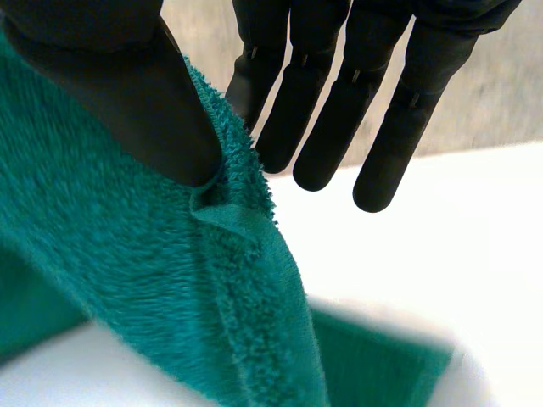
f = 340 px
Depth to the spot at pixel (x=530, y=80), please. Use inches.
Estimated at 22.1 in.

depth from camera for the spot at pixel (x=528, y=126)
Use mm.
That's 581 mm.

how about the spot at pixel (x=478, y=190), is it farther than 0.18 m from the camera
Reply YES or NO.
YES

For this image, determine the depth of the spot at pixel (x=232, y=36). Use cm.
Depth: 60.2 cm.

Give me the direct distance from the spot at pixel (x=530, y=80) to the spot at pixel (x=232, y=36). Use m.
Around 0.518 m, point to point.

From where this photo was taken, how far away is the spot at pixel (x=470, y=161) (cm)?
About 51.7 cm from the camera.

